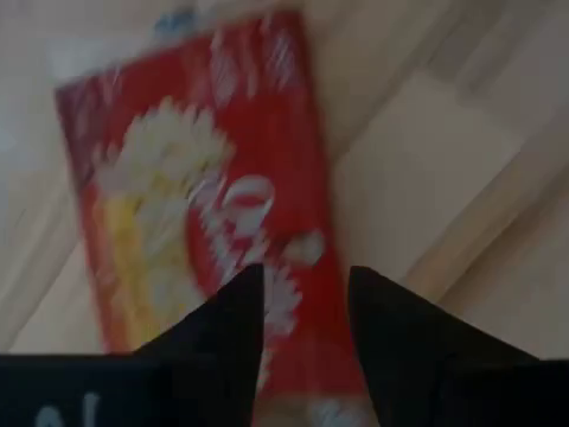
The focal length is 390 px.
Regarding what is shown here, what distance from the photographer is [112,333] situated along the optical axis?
0.144 metres

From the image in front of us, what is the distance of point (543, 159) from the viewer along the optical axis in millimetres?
115

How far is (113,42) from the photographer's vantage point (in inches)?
5.83

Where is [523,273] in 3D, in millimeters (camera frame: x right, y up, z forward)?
(74, -19, 119)

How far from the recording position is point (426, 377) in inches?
2.50

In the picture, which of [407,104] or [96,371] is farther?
[407,104]

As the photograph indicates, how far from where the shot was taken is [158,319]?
0.137m

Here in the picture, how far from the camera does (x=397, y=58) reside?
0.123 m

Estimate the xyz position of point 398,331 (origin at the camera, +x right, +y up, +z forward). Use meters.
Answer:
(0.022, -0.022, 0.073)

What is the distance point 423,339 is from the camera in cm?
6.5

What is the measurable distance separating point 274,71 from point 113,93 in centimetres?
6.1

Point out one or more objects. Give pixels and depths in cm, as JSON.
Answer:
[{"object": "single popcorn bag", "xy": [205, 225], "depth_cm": 13.0}]

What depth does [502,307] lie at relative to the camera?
0.399 feet

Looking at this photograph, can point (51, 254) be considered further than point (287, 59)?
Yes

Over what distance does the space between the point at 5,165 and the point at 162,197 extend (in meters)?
0.089

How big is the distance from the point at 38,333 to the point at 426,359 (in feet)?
0.575

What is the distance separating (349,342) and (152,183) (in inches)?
3.39

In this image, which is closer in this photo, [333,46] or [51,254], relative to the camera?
[333,46]
